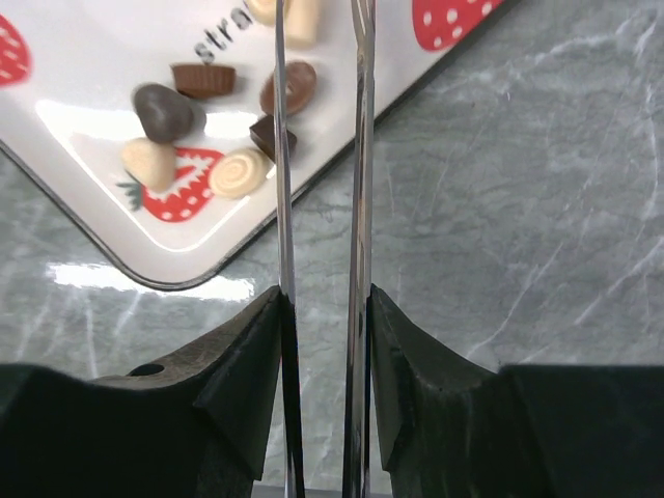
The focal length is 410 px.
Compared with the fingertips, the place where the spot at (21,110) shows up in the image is higher.
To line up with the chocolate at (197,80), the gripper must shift left.
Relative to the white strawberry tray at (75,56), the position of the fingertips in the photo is lower.
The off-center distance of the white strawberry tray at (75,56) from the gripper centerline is 156 mm to the left.
